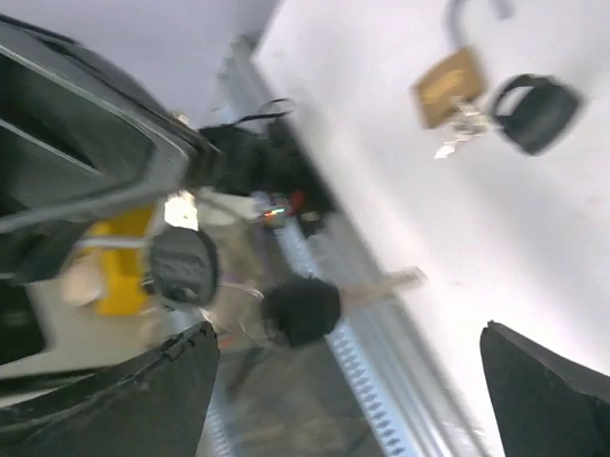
[request] The black padlock near <545, 109>: left or right of the hand? Reply in plain English.
[reply] My answer: right.
[request] How much farther forward along the approach axis is the black padlock near <545, 109> than the fingertips? In cm, please. Reply in plain English.
[reply] The black padlock near <545, 109> is 22.8 centimeters ahead.
